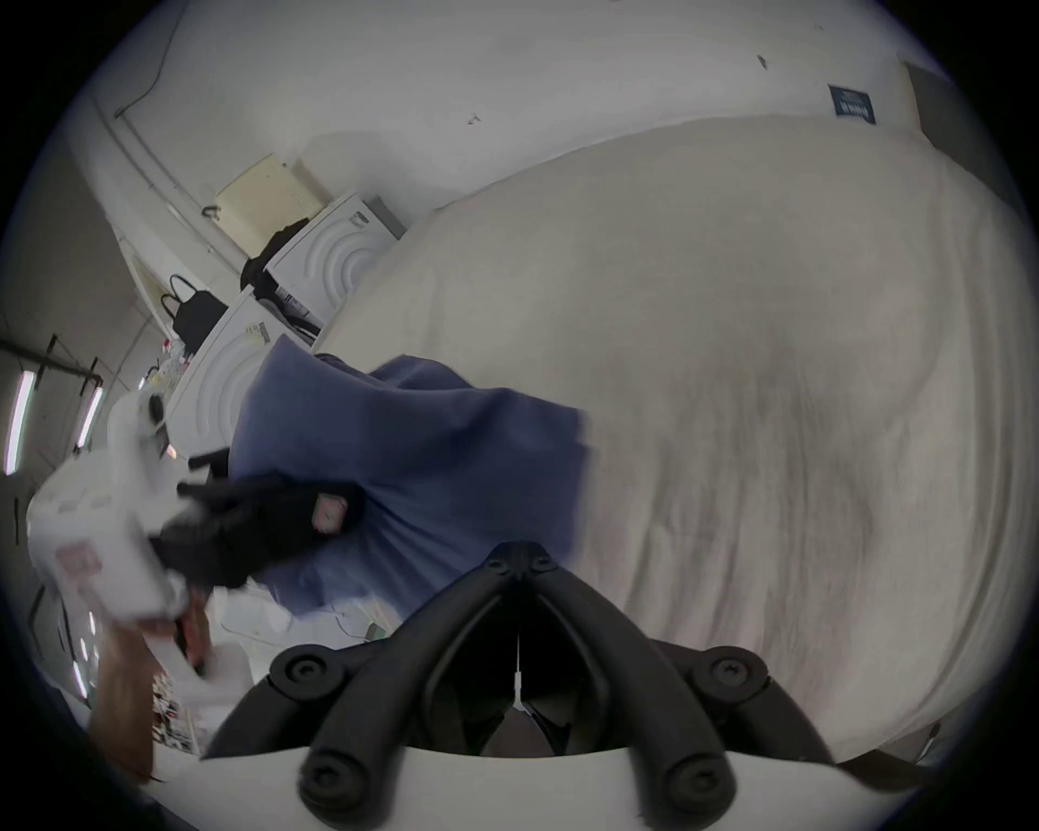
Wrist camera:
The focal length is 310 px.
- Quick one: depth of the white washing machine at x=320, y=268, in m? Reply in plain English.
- 0.921 m.
